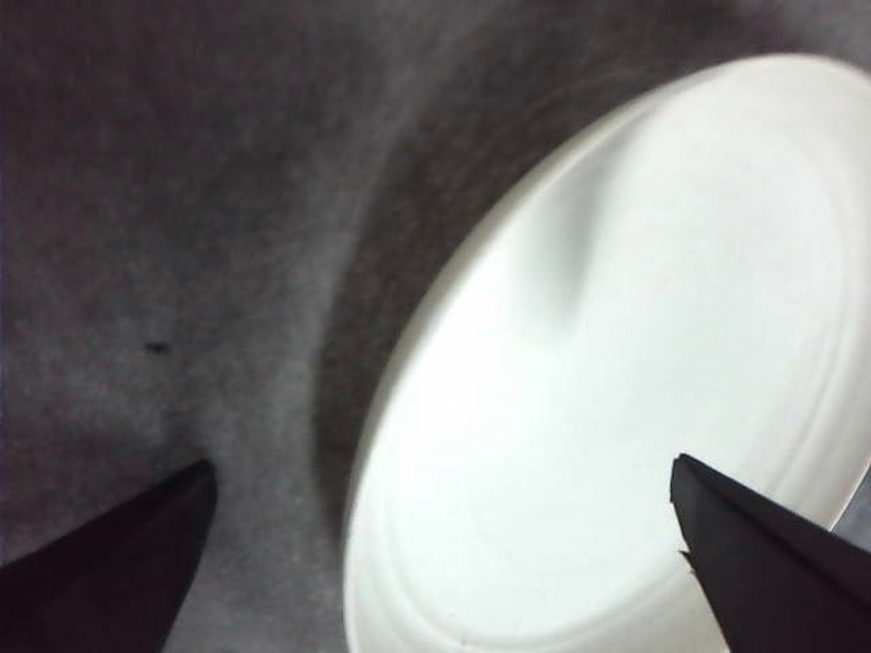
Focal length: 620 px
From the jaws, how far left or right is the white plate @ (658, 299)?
Should be 5.7 centimetres right.
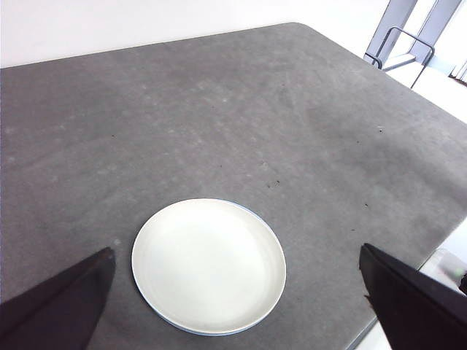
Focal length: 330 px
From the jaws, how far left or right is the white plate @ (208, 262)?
Should be 4.4 centimetres left.
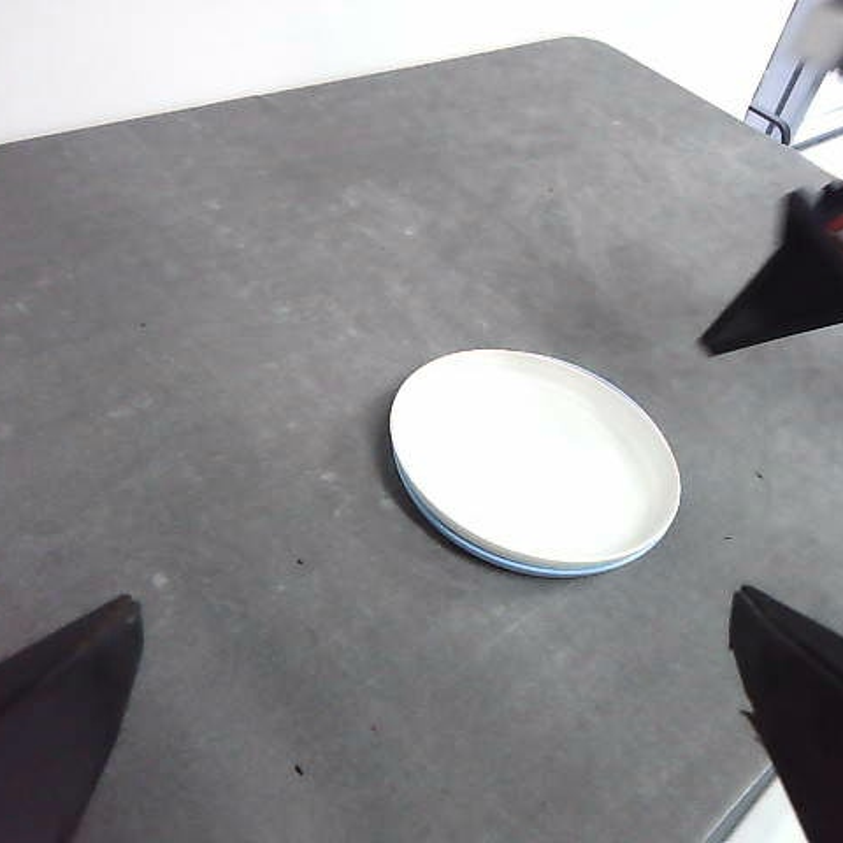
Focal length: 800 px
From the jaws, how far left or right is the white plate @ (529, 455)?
Should be 6.2 centimetres right.
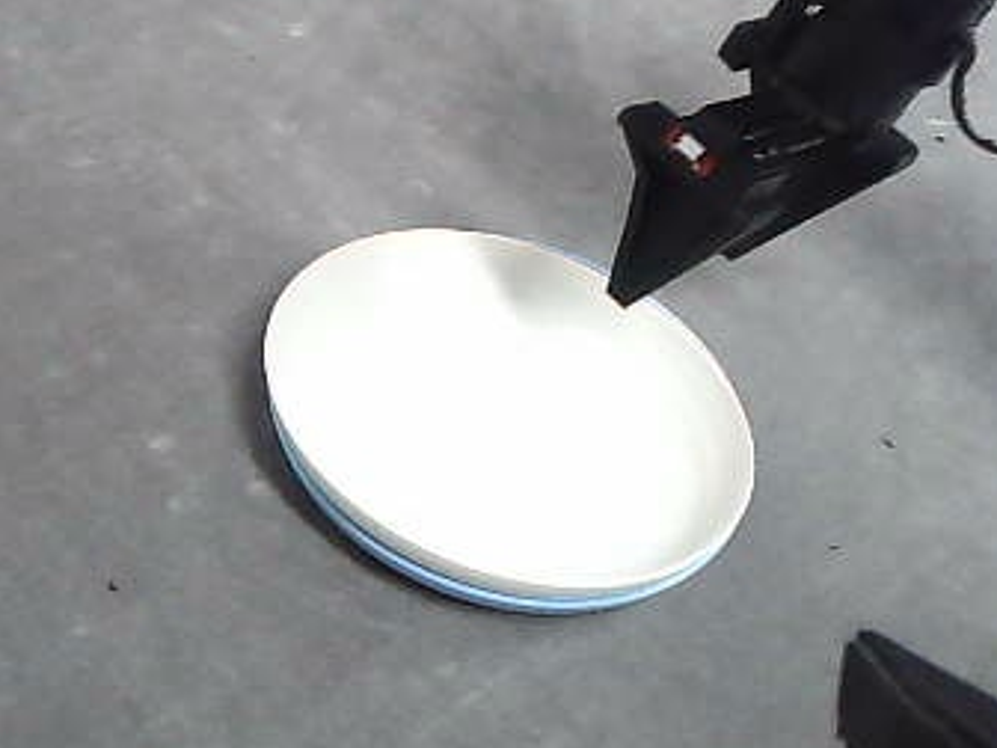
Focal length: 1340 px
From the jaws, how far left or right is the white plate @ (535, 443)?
Should be 7.6 centimetres right.
